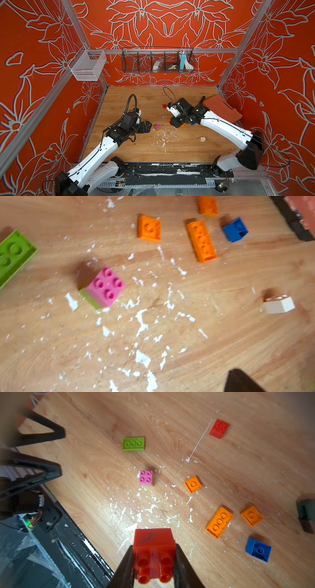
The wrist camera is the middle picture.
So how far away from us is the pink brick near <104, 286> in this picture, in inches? That's 9.8 inches.
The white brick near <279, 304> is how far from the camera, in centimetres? Its depth is about 45.8 centimetres.
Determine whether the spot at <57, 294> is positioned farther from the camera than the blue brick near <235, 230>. no
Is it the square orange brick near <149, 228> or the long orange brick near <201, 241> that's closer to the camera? The square orange brick is closer to the camera.
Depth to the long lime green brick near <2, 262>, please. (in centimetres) I'd estimate 21.3 centimetres.
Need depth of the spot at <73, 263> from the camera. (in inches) Estimated at 10.6 inches.
